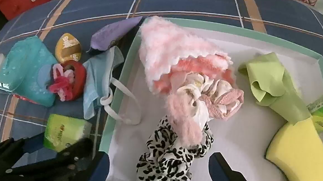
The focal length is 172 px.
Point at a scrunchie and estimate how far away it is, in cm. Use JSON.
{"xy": [168, 162], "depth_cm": 14.6}
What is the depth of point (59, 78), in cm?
19.8
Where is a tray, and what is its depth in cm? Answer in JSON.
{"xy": [210, 29], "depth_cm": 21.6}
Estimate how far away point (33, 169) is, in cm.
11.3
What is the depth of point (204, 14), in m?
0.256
